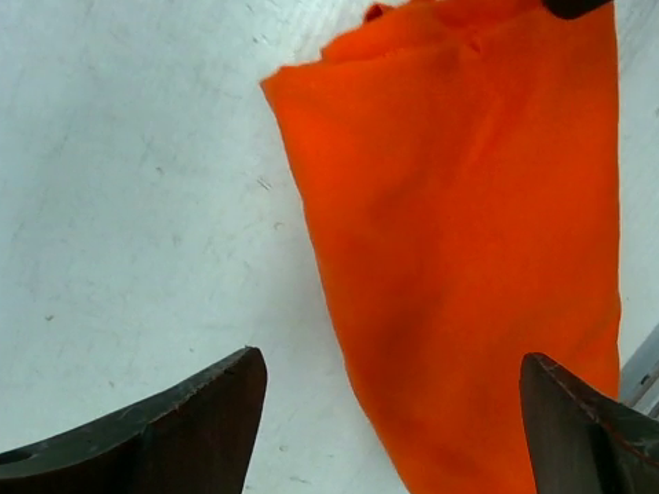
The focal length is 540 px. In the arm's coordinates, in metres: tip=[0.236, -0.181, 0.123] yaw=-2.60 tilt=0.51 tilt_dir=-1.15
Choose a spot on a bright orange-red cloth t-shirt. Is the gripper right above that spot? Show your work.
Bright orange-red cloth t-shirt: at (451, 128)
Where the gripper would land: (386, 286)
Gap right in the picture ≈ 0.024 m
Gap up in the picture ≈ 0.057 m
Picture right, in the arm's axes = (cos(yaw), sin(yaw)) = (cos(-2.60), sin(-2.60)) = (-0.857, -0.516)
Picture up, in the arm's axes = (-sin(yaw), cos(yaw)) = (0.516, -0.857)
Move = gap right × picture right + gap up × picture up = 0.024 × (-0.857, -0.516) + 0.057 × (0.516, -0.857) = (0.009, -0.061) m
Goal = tip + move = (0.236, -0.181) + (0.009, -0.061) = (0.245, -0.242) m
Distance to move = √(0.009² + (-0.061)²) = 0.062 m
Lined up (within 0.02 m)? 0.062 ≥ 0.02, so no
